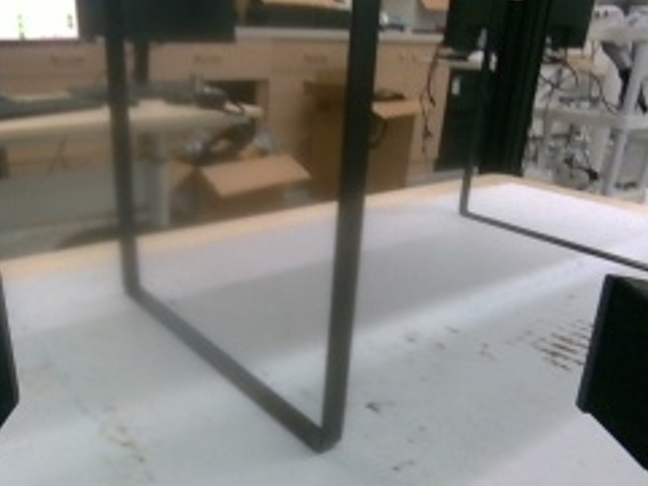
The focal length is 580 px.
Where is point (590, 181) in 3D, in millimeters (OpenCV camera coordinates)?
(1224, -284, 2945)

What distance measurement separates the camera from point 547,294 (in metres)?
0.431

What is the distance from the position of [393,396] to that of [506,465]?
0.060 metres

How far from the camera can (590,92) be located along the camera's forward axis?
2.736 meters

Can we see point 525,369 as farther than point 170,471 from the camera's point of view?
Yes

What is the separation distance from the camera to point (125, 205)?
35.0 centimetres

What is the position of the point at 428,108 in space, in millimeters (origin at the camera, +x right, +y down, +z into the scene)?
(479, -630, 2878)

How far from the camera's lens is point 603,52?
8.448 ft

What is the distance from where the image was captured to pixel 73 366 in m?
0.280

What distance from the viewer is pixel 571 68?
7.959 ft

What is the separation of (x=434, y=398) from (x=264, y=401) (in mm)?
83

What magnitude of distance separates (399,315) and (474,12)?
6.878 feet

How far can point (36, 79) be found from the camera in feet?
7.176

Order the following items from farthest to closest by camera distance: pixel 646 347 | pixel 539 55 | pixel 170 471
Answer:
pixel 539 55
pixel 170 471
pixel 646 347

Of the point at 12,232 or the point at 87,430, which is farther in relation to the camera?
the point at 12,232

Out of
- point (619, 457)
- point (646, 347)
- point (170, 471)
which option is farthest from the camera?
point (619, 457)

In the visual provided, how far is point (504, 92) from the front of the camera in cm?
158.5

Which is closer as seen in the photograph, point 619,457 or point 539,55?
point 619,457

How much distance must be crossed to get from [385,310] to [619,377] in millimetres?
292

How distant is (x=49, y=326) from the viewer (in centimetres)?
31.6

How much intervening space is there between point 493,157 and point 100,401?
5.026ft

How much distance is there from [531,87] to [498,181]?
934 mm

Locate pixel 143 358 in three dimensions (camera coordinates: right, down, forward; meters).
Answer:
(-0.095, 0.061, 0.295)
